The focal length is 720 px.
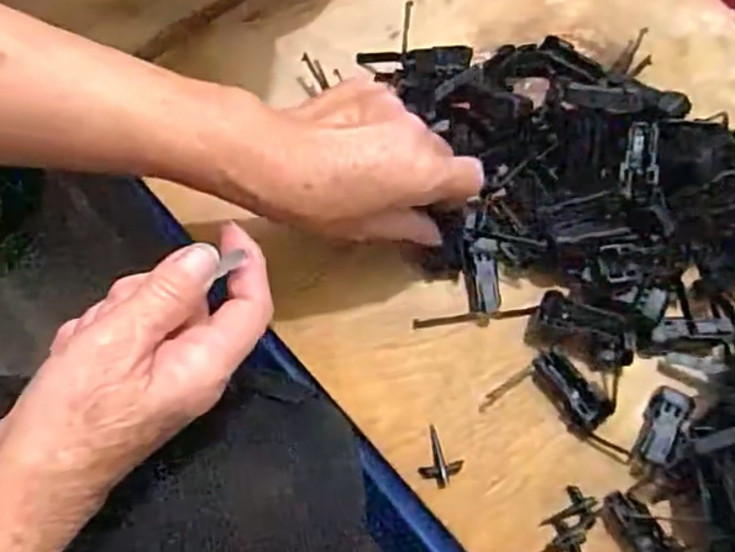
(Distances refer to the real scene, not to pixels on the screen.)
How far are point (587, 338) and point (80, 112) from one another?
0.966 ft

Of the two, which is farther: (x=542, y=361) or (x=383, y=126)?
(x=542, y=361)

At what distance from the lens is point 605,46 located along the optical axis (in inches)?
19.86

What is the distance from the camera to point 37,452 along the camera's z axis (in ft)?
0.789

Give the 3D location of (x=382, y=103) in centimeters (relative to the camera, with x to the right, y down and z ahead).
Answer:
(0.7, -8.7, 36.3)

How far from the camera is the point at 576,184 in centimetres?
43.0

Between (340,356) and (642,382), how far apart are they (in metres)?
0.174

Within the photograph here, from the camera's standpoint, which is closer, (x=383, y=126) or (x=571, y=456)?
(x=383, y=126)

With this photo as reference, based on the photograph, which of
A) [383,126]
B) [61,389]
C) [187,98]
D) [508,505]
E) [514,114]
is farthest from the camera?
[514,114]

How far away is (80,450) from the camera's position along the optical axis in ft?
0.812

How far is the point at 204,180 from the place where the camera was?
1.084 ft

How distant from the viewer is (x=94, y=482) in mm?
253

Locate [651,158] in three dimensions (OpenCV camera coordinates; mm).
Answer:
(163, -68, 424)

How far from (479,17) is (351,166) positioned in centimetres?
21.7

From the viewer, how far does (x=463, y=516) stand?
39.5cm

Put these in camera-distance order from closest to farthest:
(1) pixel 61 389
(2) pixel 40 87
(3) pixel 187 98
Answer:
(1) pixel 61 389 < (2) pixel 40 87 < (3) pixel 187 98

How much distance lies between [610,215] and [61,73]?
0.299 metres

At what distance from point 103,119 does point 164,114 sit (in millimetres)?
26

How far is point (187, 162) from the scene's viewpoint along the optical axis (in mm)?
323

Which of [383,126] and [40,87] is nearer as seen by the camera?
[40,87]

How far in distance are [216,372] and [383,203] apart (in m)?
0.124

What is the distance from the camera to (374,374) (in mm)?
417

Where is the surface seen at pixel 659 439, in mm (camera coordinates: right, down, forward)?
(157, 88, 402)
